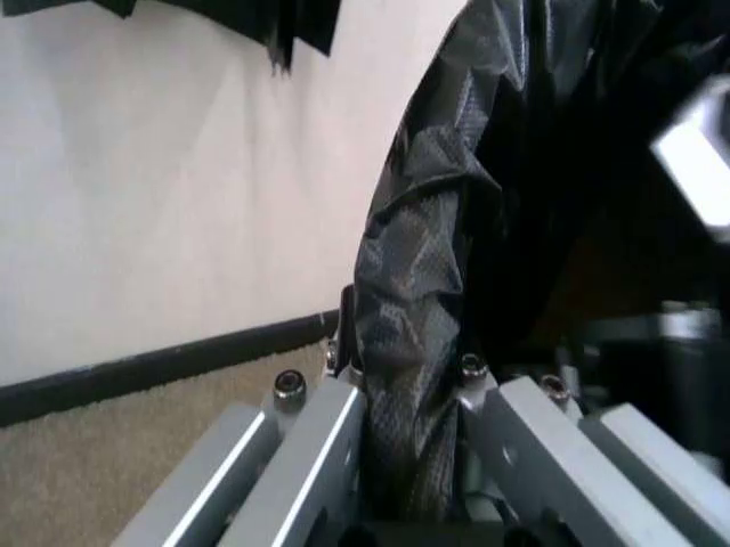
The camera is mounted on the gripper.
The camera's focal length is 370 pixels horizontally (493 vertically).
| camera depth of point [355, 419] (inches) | 3.4 |
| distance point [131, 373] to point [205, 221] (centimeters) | 20.8 |
